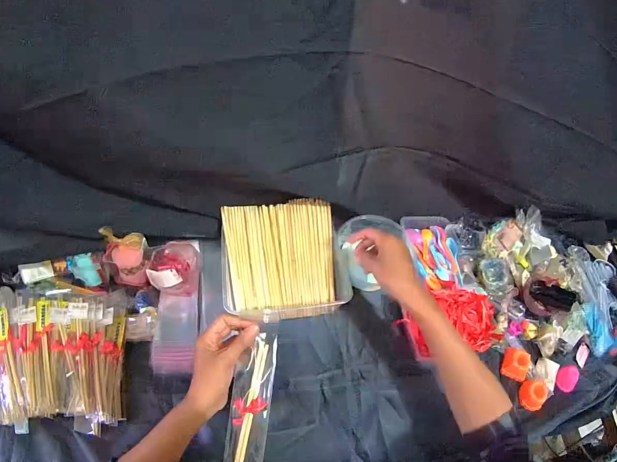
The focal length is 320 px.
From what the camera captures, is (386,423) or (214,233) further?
(214,233)

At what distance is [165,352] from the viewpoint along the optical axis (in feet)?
1.422

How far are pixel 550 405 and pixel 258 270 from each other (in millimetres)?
606

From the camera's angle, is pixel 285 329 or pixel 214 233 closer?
pixel 285 329

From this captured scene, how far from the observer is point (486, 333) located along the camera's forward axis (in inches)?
17.88

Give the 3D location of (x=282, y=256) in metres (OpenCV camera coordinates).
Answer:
(-0.044, 0.043, 0.535)

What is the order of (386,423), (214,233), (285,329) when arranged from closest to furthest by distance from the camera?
1. (386,423)
2. (285,329)
3. (214,233)

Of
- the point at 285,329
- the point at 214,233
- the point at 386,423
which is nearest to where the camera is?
the point at 386,423

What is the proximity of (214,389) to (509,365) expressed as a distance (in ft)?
1.554

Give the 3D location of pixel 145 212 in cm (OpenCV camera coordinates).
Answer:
(-27.1, -3.3, 48.4)

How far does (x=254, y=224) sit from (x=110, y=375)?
1.136ft

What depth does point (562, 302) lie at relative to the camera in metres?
0.506

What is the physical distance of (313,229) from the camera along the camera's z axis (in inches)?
21.89

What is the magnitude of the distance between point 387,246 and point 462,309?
19.4cm

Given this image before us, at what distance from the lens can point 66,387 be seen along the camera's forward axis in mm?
325

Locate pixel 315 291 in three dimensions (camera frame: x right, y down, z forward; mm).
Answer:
(12, 99, 518)

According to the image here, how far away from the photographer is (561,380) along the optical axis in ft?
1.340

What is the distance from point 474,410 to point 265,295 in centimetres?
35.7

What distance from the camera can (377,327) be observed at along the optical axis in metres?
0.495

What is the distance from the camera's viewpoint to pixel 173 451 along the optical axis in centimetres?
27.9

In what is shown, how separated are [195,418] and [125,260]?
0.981 feet

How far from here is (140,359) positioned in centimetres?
41.0
